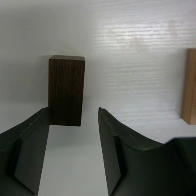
the dark brown block at pixel x=66, y=84 ahead of fingertips along the gripper's axis ... 0.01m
